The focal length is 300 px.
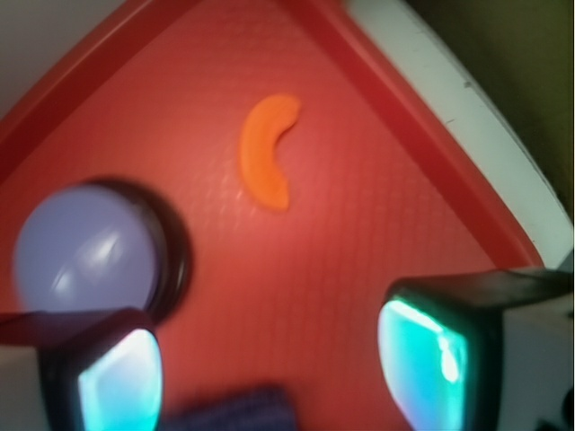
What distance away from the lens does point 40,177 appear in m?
0.16

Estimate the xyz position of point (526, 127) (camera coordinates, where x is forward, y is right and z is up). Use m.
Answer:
(0.164, 0.151, 0.055)

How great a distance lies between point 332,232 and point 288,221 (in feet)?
0.08

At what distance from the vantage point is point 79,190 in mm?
130

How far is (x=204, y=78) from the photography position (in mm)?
163

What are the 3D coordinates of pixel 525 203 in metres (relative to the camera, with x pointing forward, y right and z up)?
(0.167, 0.152, 0.010)

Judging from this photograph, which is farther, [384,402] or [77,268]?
[384,402]

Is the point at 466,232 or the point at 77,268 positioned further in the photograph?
the point at 466,232

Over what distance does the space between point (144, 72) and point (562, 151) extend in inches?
9.72

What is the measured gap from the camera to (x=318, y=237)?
16.2 cm

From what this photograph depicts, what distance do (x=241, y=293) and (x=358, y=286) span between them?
0.07 metres

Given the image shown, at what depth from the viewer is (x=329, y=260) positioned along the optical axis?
0.533 feet

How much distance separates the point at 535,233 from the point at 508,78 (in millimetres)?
94

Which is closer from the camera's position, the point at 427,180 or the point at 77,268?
the point at 77,268

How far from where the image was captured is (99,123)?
0.16 m

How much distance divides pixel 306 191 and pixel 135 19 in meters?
0.13

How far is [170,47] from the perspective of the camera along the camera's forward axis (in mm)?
163

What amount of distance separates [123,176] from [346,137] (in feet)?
0.41

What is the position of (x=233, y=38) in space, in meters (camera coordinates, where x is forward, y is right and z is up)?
(0.163, -0.023, 0.103)

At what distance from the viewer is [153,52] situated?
163 millimetres

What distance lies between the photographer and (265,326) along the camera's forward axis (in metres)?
0.16
